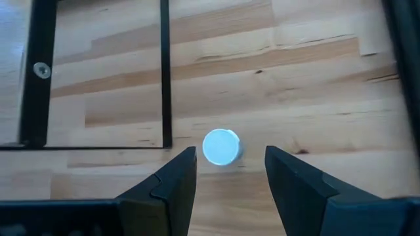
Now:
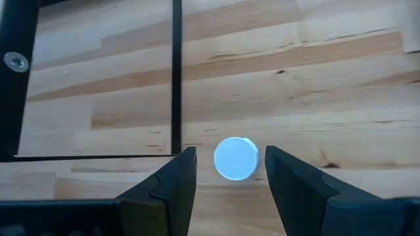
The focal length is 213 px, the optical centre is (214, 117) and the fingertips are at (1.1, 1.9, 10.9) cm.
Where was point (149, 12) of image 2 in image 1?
[140, 15]
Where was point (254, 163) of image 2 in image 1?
[236, 151]
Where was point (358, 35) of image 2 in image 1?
[324, 39]
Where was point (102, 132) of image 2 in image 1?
[96, 129]
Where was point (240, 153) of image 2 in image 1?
[224, 142]
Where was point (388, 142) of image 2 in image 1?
[349, 131]
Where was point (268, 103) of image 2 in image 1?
[248, 100]
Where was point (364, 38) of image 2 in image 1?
[329, 42]
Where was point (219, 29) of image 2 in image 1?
[204, 32]
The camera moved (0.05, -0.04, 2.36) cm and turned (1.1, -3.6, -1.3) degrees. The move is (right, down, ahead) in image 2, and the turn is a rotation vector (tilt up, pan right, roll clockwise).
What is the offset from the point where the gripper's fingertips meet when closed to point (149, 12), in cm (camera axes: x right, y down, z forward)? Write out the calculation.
In image 1: (140, 15)
Lens distortion: small
With the camera's turn undone = (140, 15) rotated by (-1.1, 3.6, 1.3) degrees = (157, 20)
Parallax in x = 157 − 149 = 8 px, too small to triangulate
Depth by eye ≈ 24.9 cm
Right of the camera ≈ -7.6 cm
Down from the camera ≈ -12.5 cm
Offset = (right, down, depth) − fingertips = (-7.6, -12.5, 24.9) − (1.1, 1.9, 10.9) = (-8.7, -14.4, 14.0) cm
Would the fingertips close on that exact spot? no
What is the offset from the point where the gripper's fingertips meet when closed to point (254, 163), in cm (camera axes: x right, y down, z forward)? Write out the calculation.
In image 1: (236, 151)
Lens distortion: small
With the camera's turn undone = (236, 151) rotated by (-1.1, 3.6, 1.3) degrees = (249, 156)
Parallax in y = 156 − 163 = -7 px, too small to triangulate
Depth by eye ≈ 12.5 cm
Right of the camera = (x − centre x) × depth / focal length = (254 − 214) × 12.5 / 213 = 2.3 cm
Down from the camera = (y − centre y) × depth / focal length = (163 − 117) × 12.5 / 213 = 2.7 cm
Offset = (right, down, depth) − fingertips = (2.3, 2.7, 12.5) − (1.1, 1.9, 10.9) = (1.2, 0.8, 1.6) cm
Would the fingertips close on that exact spot? maybe
